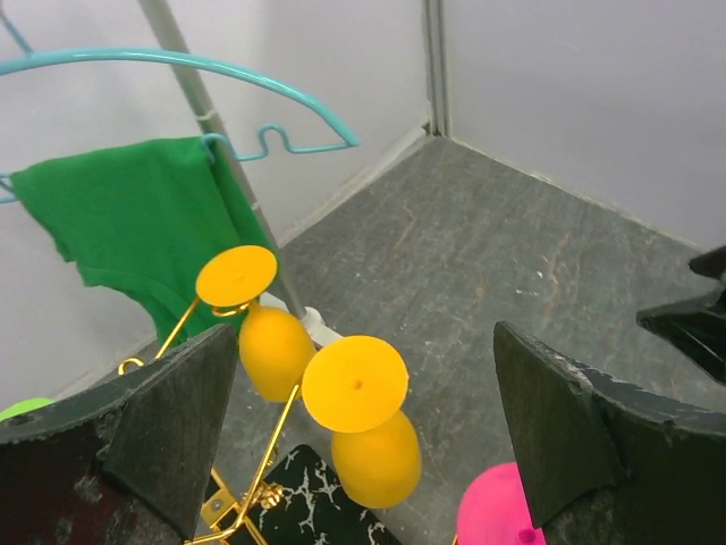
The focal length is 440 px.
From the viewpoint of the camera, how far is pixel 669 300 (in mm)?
613

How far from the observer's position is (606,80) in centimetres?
65.6

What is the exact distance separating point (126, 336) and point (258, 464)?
325mm

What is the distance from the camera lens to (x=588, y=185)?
2.595ft

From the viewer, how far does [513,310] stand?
0.647 m

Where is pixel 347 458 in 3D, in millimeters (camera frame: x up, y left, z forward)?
(-152, 18, 360)

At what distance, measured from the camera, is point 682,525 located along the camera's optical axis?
0.206 ft

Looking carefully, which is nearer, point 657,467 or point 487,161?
point 657,467

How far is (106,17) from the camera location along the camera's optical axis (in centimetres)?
48.7

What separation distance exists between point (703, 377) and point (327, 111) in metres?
0.549

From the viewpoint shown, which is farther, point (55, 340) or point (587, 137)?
point (587, 137)

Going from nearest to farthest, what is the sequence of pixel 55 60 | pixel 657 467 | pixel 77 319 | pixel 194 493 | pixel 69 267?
pixel 657 467 < pixel 194 493 < pixel 55 60 < pixel 69 267 < pixel 77 319

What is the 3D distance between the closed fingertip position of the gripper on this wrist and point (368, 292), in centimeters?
56.8

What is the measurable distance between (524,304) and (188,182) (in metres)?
0.490

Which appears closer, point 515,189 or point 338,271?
point 338,271

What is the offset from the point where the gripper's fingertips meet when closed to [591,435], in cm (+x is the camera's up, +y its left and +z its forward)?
(-1.2, -4.4, -6.6)

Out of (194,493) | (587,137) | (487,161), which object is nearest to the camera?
(194,493)

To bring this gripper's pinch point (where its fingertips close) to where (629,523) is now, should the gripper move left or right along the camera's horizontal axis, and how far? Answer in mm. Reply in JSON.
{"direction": "right", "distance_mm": 45}

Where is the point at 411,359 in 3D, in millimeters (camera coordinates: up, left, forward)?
(-124, -58, 627)

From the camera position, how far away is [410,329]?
659mm

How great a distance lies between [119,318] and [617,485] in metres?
0.757

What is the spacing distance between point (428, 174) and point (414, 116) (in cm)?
14.9

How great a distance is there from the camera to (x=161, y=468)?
0.309 ft

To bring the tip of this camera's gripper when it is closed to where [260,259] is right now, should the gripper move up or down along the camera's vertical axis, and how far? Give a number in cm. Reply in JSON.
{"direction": "up", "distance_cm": 3.1}

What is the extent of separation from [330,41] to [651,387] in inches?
26.52

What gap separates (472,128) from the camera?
3.037 ft

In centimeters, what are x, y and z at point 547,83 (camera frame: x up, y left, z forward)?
(31.3, -29.5, 73.1)
